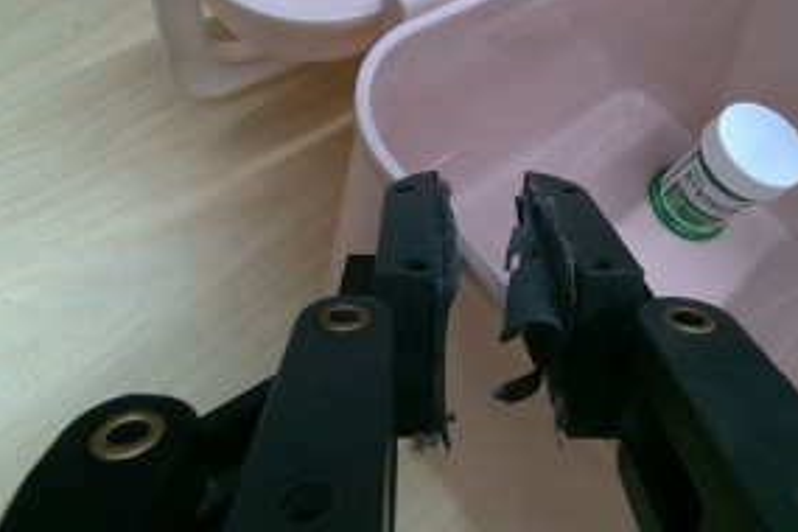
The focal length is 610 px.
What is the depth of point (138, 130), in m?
0.243
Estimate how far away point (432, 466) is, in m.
0.206
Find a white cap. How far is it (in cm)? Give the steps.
Position in the image: (751, 144)
Opposite edges: (720, 117), (790, 186)
Span in pixels = √((790 − 720)² + (186 − 117)²) = 98 px
Actual span ≈ 3.7 cm
Depth = focal length × actual span / span in pixels = 610 × 3.7 / 98 = 23.0 cm
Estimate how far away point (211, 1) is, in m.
0.142
